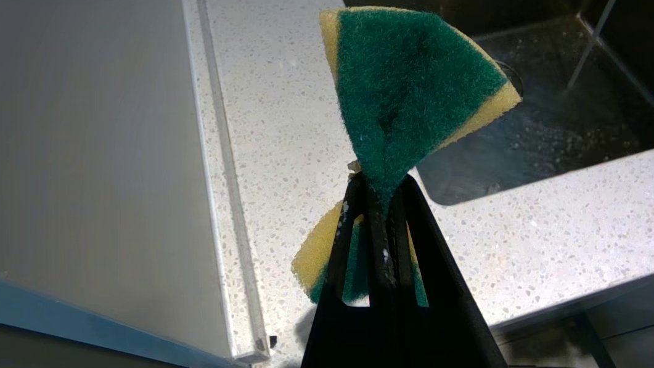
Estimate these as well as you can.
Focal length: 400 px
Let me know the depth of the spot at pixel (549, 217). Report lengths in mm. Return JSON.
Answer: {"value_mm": 321}
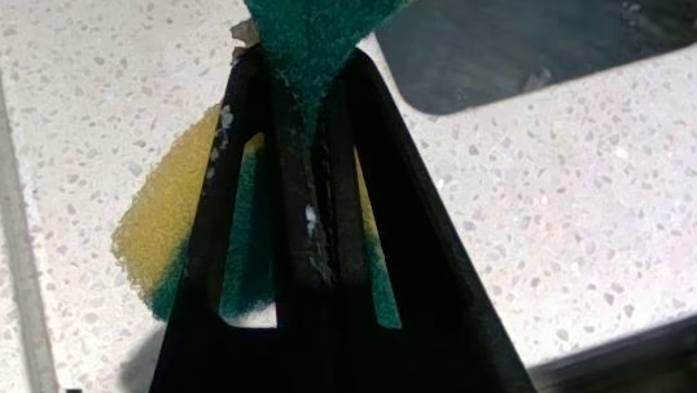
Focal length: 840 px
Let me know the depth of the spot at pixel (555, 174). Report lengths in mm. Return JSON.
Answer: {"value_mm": 340}
